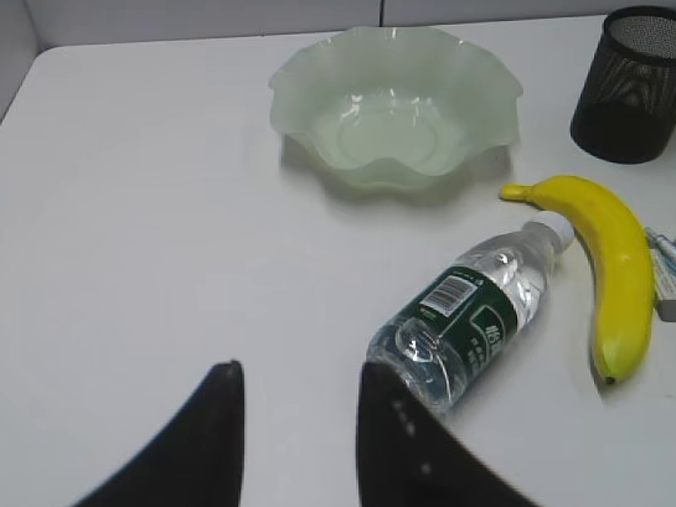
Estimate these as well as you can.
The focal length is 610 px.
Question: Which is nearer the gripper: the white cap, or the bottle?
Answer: the bottle

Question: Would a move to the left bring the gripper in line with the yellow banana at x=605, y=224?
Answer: no

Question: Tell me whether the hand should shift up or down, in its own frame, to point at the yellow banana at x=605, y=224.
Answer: down

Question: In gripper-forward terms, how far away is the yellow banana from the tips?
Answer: approximately 30.7 cm

